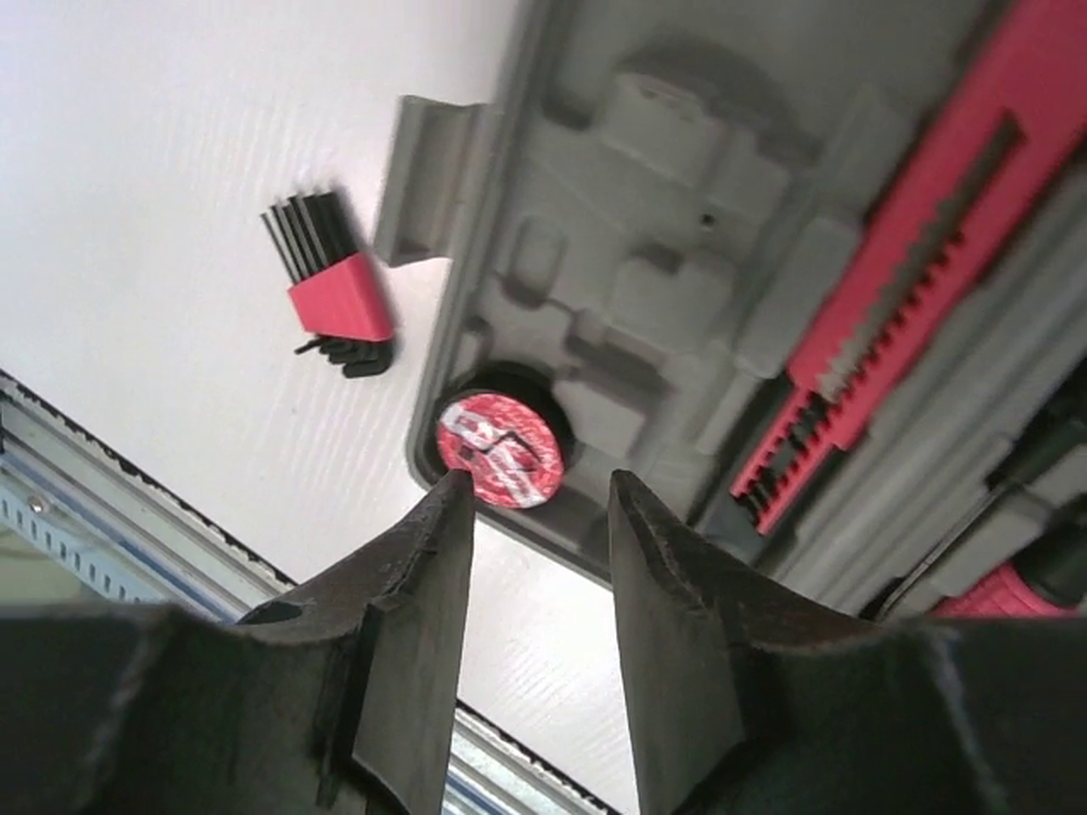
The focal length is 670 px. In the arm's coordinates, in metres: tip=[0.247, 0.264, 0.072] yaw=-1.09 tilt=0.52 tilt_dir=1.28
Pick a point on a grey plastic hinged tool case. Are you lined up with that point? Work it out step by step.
Grey plastic hinged tool case: pixel (678, 223)
Where the gripper would land: (601, 391)
Gap right in the image ≈ 0.016 m
Gap up in the image ≈ 0.047 m
Image right, in the arm's axes = (cos(yaw), sin(yaw)) = (cos(-1.09), sin(-1.09)) = (0.462, -0.887)
Image up, in the arm's axes = (-sin(yaw), cos(yaw)) = (0.887, 0.462)
Move = gap right × image right + gap up × image up = 0.016 × (0.462, -0.887) + 0.047 × (0.887, 0.462) = (0.049, 0.008) m
New position = tip + move = (0.247, 0.264) + (0.049, 0.008) = (0.296, 0.272) m
Length of the move = √(0.049² + 0.008²) = 0.050 m
Lined up (within 0.02 m)? 0.050 ≥ 0.02, so no
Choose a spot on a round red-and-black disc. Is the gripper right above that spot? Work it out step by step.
Round red-and-black disc: pixel (496, 450)
Where the gripper would land: (601, 391)
Gap right in the image ≈ -0.029 m
Gap up in the image ≈ -0.022 m
Image right, in the arm's axes = (cos(yaw), sin(yaw)) = (cos(-1.09), sin(-1.09)) = (0.462, -0.887)
Image up, in the arm's axes = (-sin(yaw), cos(yaw)) = (0.887, 0.462)
Move = gap right × image right + gap up × image up = -0.029 × (0.462, -0.887) + (-0.022) × (0.887, 0.462) = (-0.033, 0.016) m
New position = tip + move = (0.247, 0.264) + (-0.033, 0.016) = (0.214, 0.280) m
Length of the move = √((-0.033)² + 0.016²) = 0.037 m
Lined up (within 0.02 m)? 0.037 ≥ 0.02, so no
